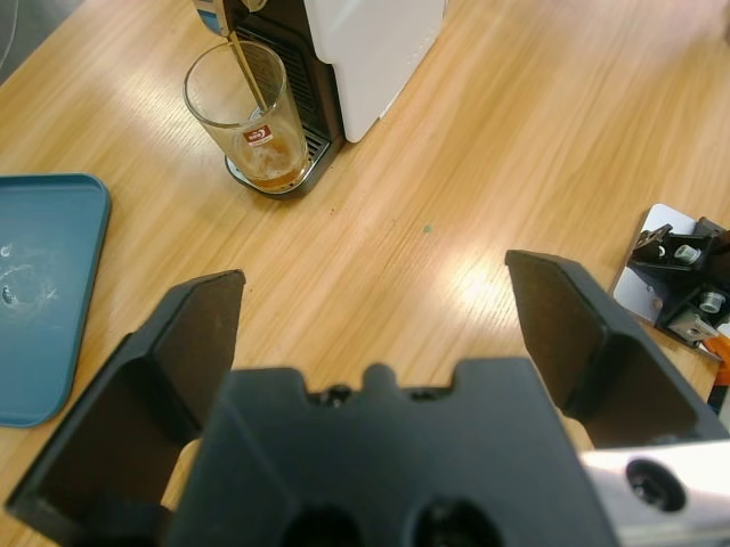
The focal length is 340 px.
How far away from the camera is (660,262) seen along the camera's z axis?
279mm

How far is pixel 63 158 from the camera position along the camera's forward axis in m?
0.347

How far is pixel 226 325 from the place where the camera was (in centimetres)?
10.6

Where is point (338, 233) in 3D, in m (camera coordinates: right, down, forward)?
(-0.033, -0.059, 0.320)

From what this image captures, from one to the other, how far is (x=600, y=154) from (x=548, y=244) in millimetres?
113

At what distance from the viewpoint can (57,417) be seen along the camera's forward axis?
28.5 centimetres

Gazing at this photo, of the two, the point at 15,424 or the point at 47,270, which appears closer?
the point at 15,424

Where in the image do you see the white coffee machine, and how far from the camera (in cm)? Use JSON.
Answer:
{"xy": [365, 46], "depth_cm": 25.6}

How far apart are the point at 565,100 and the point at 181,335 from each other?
16.45 inches

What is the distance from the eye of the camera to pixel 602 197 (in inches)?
12.63

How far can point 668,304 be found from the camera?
0.916ft

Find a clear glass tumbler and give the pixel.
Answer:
[251,119]

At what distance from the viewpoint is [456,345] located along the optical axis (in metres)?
0.293

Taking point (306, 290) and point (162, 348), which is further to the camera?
point (306, 290)

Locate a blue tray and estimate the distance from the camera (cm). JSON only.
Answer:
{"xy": [41, 286], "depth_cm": 31.3}

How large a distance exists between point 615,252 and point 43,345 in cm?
52.5

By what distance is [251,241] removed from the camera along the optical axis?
1.053 feet

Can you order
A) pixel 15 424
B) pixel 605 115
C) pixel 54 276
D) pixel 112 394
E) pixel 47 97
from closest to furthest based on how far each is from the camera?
pixel 112 394, pixel 15 424, pixel 54 276, pixel 605 115, pixel 47 97

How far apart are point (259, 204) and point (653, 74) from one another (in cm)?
43.7

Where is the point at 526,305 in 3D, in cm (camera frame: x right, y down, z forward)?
(4.8, 0.3, 10.6)
